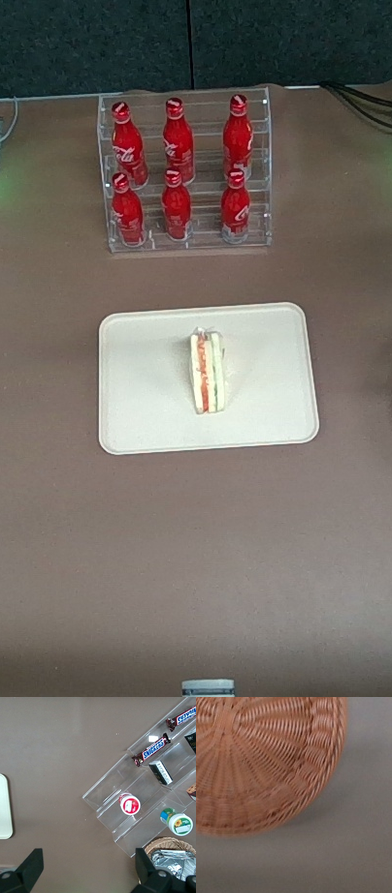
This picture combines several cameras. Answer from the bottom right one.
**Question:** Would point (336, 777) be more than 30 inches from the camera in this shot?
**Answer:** no

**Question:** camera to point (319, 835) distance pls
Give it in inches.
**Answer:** Roughly 21 inches from the viewpoint.

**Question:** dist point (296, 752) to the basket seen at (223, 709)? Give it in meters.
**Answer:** roughly 0.11 meters

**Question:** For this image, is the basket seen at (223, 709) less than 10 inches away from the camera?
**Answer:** no

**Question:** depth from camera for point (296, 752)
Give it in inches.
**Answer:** I'd say 19 inches.

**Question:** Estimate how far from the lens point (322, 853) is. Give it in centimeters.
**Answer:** I'd say 54 centimeters.

